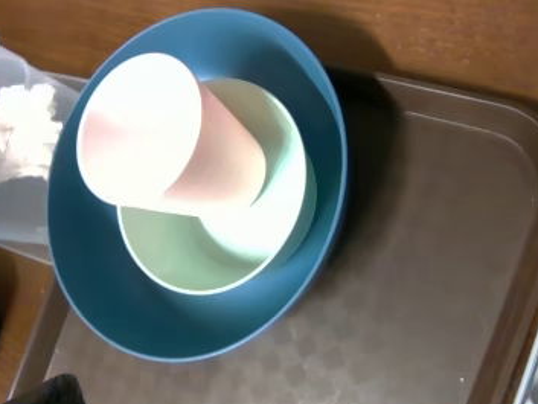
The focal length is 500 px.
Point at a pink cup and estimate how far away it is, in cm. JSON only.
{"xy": [168, 154], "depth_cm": 22.8}
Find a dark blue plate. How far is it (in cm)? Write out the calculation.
Location: (168, 327)
Opposite edges: (198, 11), (198, 359)
Size in the image = 359 − 11 = 348 px
Actual size ≈ 20.1 cm
Depth = focal length × actual size ÷ size in the image = 500 × 20.1 ÷ 348 = 28.9 cm
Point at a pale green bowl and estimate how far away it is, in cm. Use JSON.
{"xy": [198, 255], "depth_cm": 30.1}
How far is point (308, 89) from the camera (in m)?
0.278
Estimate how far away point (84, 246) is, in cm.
31.9
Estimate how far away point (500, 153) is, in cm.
26.2
